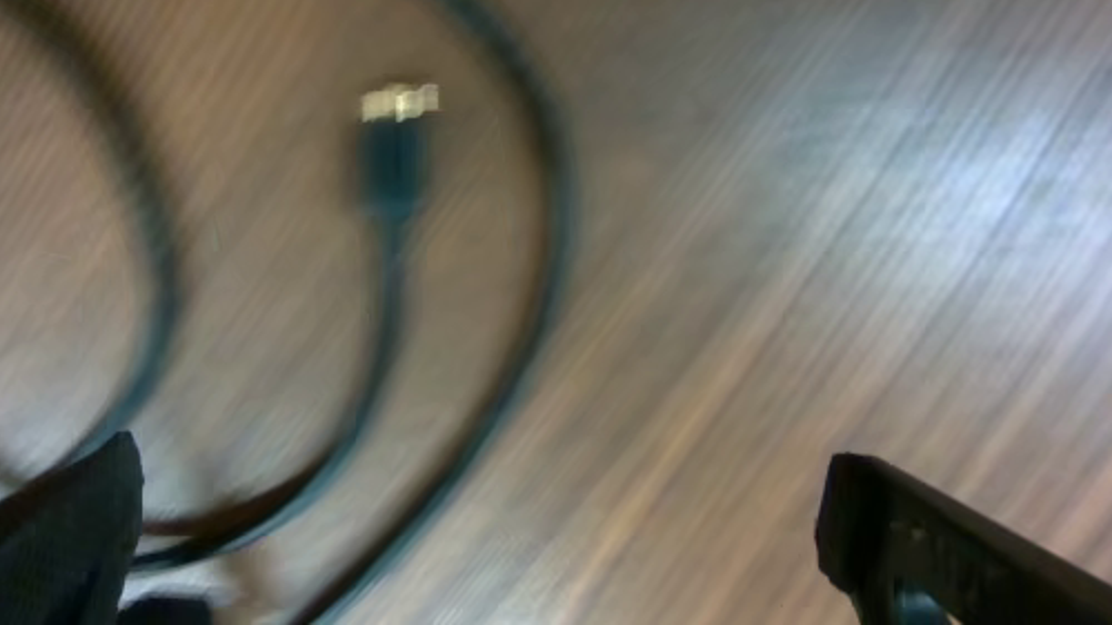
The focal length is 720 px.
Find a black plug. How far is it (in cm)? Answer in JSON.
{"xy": [396, 105], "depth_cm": 16.3}
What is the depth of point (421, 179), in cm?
16.5
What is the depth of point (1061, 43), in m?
0.179
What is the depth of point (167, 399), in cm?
16.4
